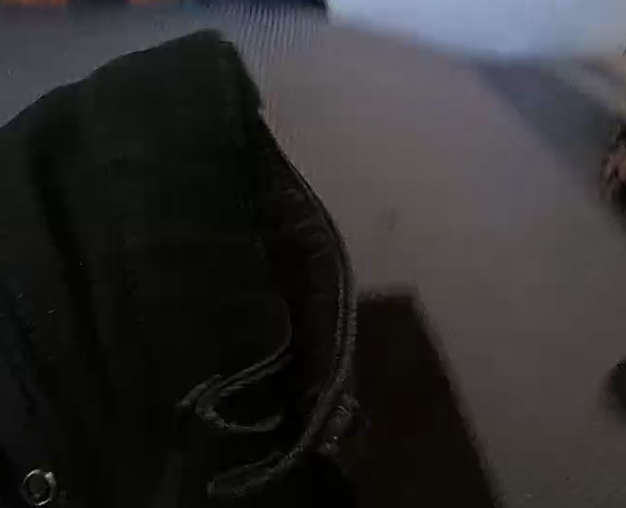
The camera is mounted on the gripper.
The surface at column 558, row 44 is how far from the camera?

849 millimetres, roughly.

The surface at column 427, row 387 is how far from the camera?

290 millimetres, roughly.

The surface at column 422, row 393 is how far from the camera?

285 millimetres, roughly.

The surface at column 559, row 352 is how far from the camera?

361 millimetres, roughly.

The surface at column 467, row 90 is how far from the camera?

637 millimetres, roughly.

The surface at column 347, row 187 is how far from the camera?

388 millimetres, roughly.

